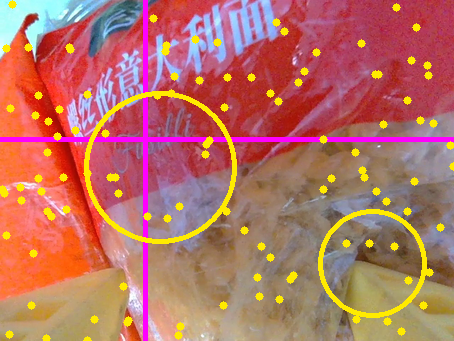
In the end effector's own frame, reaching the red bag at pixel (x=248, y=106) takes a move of 0.003 m right, 0.057 m up and 0.005 m forward.
